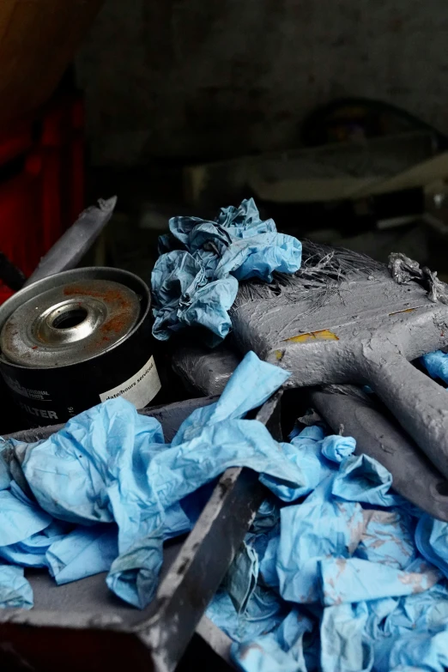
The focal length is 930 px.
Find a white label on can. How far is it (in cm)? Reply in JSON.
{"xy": [137, 386], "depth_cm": 52.5}
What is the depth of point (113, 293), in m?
0.557
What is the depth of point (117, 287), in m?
0.562
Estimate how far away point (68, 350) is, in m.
0.516
